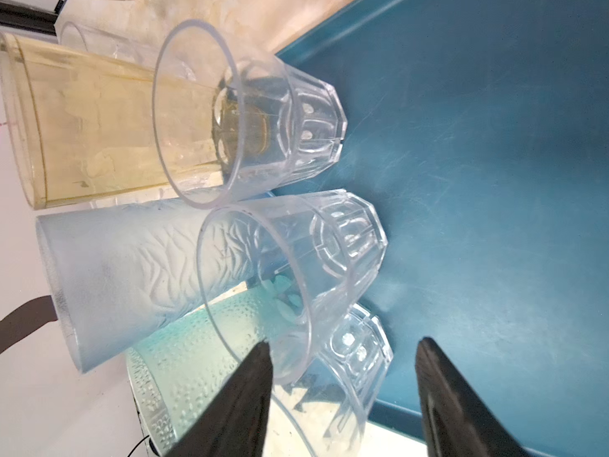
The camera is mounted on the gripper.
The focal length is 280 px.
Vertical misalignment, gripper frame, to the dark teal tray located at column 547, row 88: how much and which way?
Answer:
Up by 70 millimetres
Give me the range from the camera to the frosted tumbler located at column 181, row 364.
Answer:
About 168 millimetres
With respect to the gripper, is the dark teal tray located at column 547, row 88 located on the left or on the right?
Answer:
Right
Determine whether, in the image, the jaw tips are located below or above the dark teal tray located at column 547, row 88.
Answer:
Below
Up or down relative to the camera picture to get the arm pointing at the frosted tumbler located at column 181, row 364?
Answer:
Down
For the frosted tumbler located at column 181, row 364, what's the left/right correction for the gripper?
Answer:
Left by 95 millimetres
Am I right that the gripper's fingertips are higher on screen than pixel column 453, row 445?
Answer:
Yes
